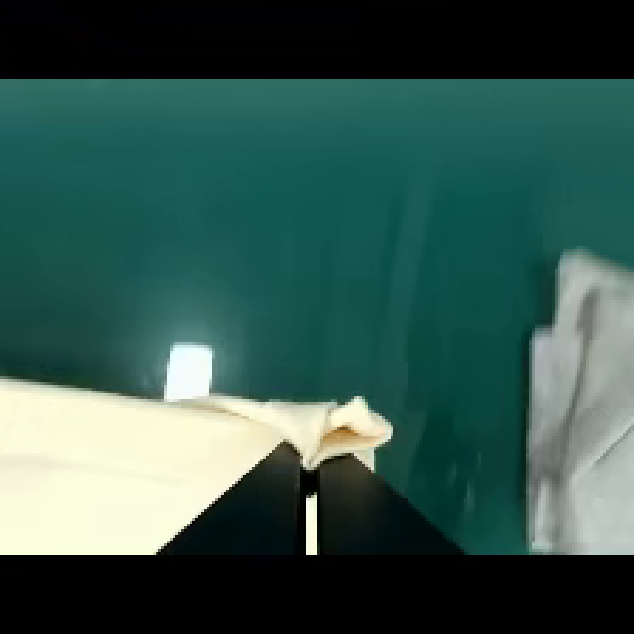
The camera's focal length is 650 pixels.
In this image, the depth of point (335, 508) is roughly 12.0 centimeters.
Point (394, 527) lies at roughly 11.0 centimeters from the camera.
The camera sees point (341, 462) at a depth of 14.2 centimeters.
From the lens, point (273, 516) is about 11.8 centimeters away.
